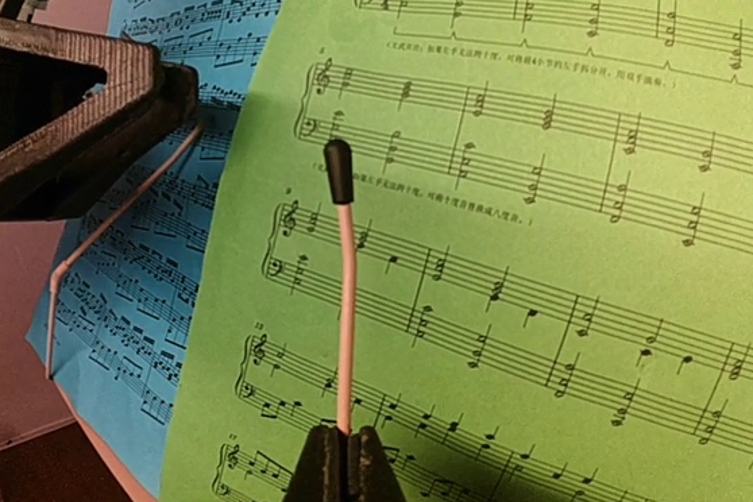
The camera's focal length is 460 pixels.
How far apart are the jaw tips and the green sheet located at (529, 54)? Round it. Answer in a sentence.
The fingertips are 4 inches from the green sheet located at (529, 54).

